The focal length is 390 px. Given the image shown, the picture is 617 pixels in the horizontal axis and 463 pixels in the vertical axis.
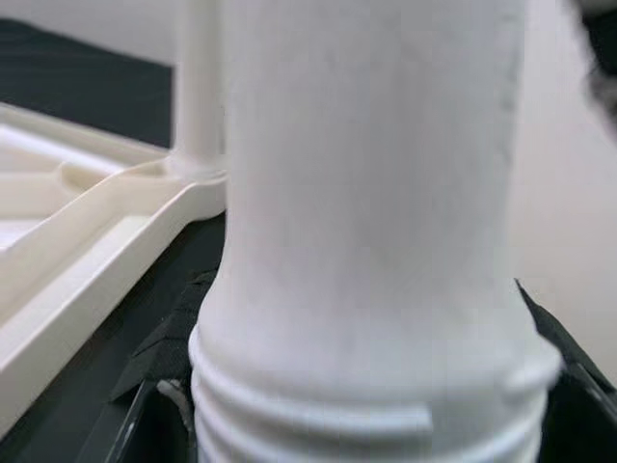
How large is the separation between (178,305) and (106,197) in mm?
228

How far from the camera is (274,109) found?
7.1 centimetres

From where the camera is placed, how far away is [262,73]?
7.1 cm

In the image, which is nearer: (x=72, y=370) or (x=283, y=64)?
(x=283, y=64)

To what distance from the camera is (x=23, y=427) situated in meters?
0.157

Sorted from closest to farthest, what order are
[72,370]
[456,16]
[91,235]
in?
1. [456,16]
2. [72,370]
3. [91,235]

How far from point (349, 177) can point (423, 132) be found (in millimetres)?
15

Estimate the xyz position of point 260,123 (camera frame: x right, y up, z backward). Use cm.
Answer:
(-0.9, 2.0, -7.2)

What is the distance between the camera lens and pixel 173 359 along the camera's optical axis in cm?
6.2

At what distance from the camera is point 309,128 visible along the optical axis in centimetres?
6.9

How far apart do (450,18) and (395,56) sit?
0.033 feet

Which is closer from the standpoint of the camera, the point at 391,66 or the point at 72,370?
the point at 391,66

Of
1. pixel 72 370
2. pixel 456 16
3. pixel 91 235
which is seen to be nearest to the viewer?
pixel 456 16

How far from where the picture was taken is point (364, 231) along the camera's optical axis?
6.6 centimetres

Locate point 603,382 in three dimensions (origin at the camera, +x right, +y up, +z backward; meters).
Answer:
(0.046, -0.024, -0.061)

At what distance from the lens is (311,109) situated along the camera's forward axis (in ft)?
0.226

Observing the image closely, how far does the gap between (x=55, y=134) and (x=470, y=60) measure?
355mm

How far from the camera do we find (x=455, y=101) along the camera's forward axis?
66 millimetres

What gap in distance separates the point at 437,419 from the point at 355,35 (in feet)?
0.206

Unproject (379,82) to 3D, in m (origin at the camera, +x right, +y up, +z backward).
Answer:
(0.012, 0.025, -0.067)

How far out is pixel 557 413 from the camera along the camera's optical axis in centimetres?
6.3

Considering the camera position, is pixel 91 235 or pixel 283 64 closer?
pixel 283 64
